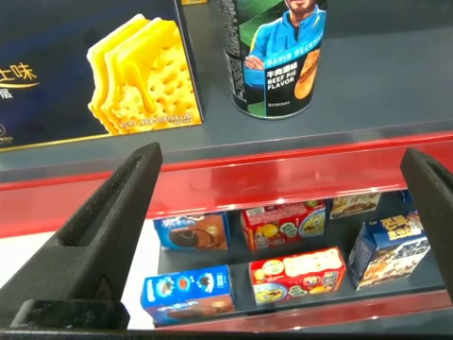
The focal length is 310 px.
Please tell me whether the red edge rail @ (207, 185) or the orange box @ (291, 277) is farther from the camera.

It's the orange box.

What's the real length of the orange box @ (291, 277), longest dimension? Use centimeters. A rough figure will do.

I make the orange box @ (291, 277) about 14 cm.

